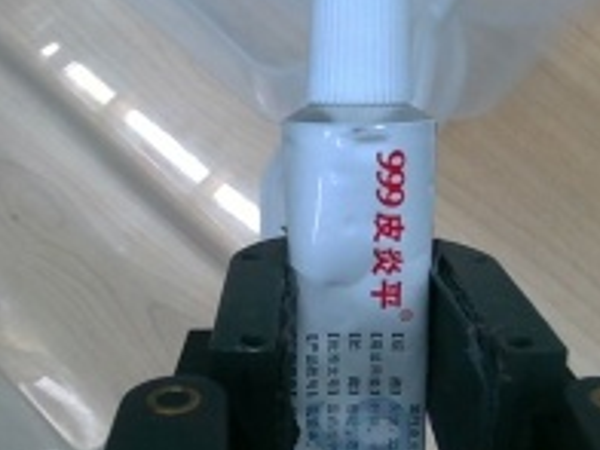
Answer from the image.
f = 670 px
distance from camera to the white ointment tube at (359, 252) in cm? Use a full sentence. The estimated depth of the white ointment tube at (359, 252) from the camera is 9.0 cm.
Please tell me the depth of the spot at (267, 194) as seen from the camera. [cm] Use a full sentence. Along the camera's viewing axis, the spot at (267, 194) is 27.9 cm out.
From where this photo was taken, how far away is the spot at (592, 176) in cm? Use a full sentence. From the lens, the spot at (592, 176) is about 27.8 cm away.
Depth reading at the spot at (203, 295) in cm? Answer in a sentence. The camera's distance to the spot at (203, 295) comes out to 26.7 cm.
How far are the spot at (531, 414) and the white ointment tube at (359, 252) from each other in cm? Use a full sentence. The vector from the spot at (531, 414) to the white ointment tube at (359, 252) has a length of 3.0 cm.
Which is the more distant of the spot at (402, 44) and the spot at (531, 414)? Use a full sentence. Of the spot at (402, 44) and the spot at (531, 414), the one farther from the camera is the spot at (402, 44).
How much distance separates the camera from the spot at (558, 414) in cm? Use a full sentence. Along the camera's viewing axis, the spot at (558, 414) is 7.1 cm out.
